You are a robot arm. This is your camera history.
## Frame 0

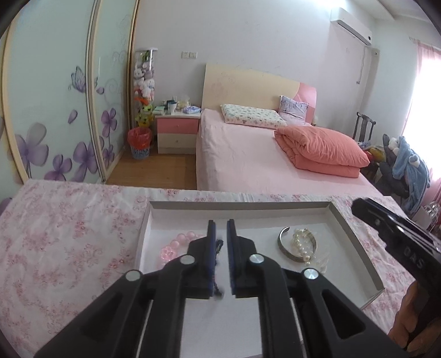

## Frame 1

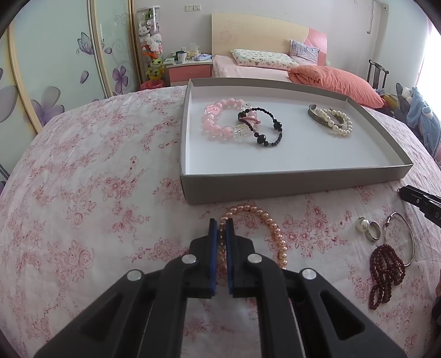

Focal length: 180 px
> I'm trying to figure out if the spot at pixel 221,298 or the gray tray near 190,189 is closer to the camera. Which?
The spot at pixel 221,298
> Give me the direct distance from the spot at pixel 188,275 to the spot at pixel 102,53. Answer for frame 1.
1567 millimeters
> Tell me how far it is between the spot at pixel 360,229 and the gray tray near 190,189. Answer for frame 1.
156 millimeters
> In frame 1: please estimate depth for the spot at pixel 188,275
67 millimeters
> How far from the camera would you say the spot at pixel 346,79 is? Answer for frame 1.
865 millimeters
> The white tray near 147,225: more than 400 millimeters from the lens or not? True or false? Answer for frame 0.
False
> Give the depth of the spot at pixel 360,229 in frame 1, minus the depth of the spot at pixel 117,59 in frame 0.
-1092 millimeters
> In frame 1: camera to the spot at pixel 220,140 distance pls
192 millimeters
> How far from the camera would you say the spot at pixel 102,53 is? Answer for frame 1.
867 millimeters
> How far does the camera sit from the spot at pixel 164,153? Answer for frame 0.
1881 millimeters
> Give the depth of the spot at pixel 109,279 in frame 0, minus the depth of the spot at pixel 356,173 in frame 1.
26 millimeters
